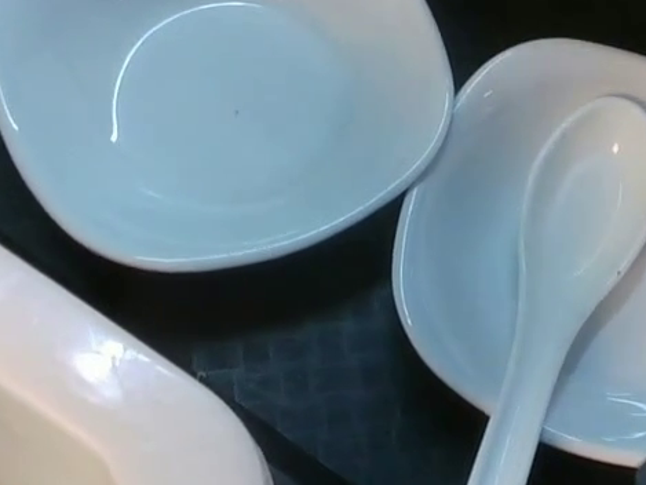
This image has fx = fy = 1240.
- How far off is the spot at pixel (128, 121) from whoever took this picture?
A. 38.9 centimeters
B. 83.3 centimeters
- A
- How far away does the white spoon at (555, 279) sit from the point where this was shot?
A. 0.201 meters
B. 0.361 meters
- B
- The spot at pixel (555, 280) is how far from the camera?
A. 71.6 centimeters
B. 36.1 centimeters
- B
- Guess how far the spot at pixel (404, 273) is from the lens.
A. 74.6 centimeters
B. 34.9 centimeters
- B
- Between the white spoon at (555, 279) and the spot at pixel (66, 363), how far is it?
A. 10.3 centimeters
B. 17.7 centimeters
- B
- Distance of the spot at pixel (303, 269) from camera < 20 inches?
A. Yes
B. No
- A
